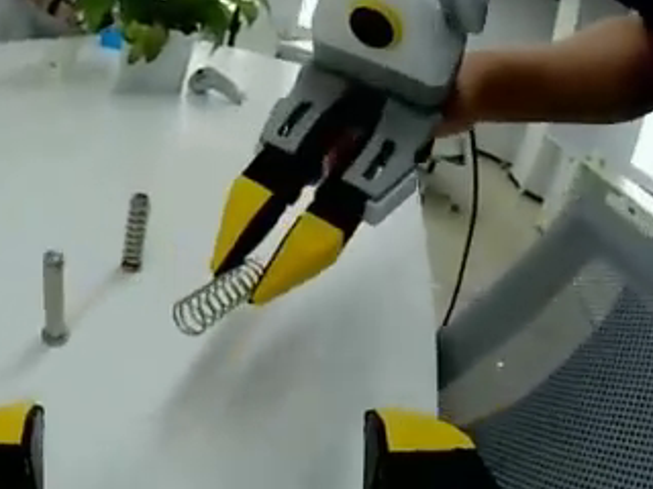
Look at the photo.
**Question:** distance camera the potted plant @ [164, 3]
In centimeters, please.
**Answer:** 64.3

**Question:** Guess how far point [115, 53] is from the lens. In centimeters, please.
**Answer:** 100.9

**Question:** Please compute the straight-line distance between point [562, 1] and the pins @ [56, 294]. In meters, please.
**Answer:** 5.714

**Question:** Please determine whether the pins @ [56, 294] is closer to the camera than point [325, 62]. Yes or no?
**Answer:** yes

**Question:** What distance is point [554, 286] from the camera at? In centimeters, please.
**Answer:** 29.0

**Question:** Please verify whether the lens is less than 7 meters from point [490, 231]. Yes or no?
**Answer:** yes

